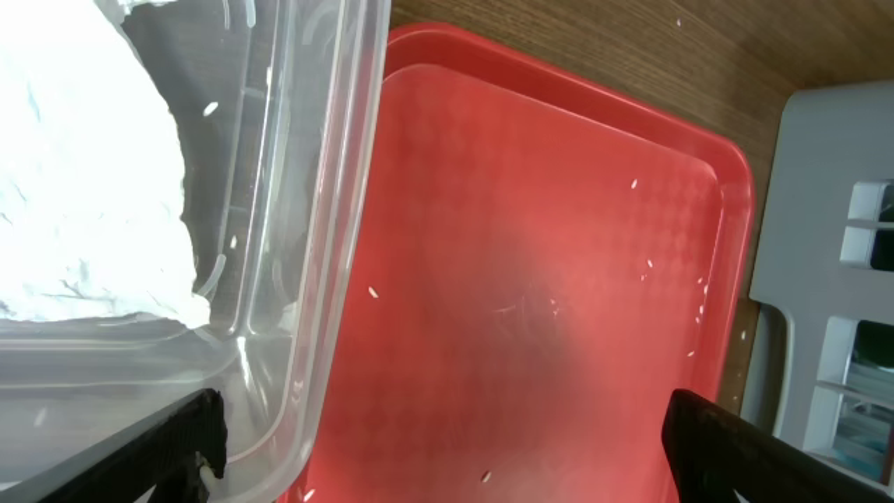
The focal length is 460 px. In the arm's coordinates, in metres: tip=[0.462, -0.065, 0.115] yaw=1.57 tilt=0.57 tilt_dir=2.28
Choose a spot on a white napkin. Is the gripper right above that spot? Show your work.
White napkin: pixel (83, 182)
Spot straight below the gripper: (330, 306)
Error right in the image ≈ -0.080 m
Error up in the image ≈ 0.050 m
Image right, in the arm's axes = (cos(yaw), sin(yaw)) = (cos(1.57), sin(1.57)) = (0.001, 1.000)
Image up, in the arm's axes = (-sin(yaw), cos(yaw)) = (-1.000, 0.001)
Move = error right × image right + error up × image up = -0.080 × (0.001, 1.000) + 0.050 × (-1.000, 0.001) = (-0.050, -0.080) m
Target = tip + move = (0.462, -0.065) + (-0.050, -0.080) = (0.412, -0.145) m
Distance to move = √((-0.050)² + (-0.080)²) = 0.094 m
Lined up (within 0.02 m)? 0.094 ≥ 0.02, so no
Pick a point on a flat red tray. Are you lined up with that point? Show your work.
Flat red tray: pixel (559, 280)
Spot straight below the gripper: (330, 306)
Error right in the image ≈ 0.133 m
Error up in the image ≈ 0.002 m
Image right, in the arm's axes = (cos(yaw), sin(yaw)) = (cos(1.57), sin(1.57)) = (0.001, 1.000)
Image up, in the arm's axes = (-sin(yaw), cos(yaw)) = (-1.000, 0.001)
Move = error right × image right + error up × image up = 0.133 × (0.001, 1.000) + 0.002 × (-1.000, 0.001) = (-0.002, 0.133) m
Target = tip + move = (0.462, -0.065) + (-0.002, 0.133) = (0.460, 0.068) m
Distance to move = √((-0.002)² + 0.133²) = 0.133 m
Lined up (within 0.02 m)? 0.133 ≥ 0.02, so no
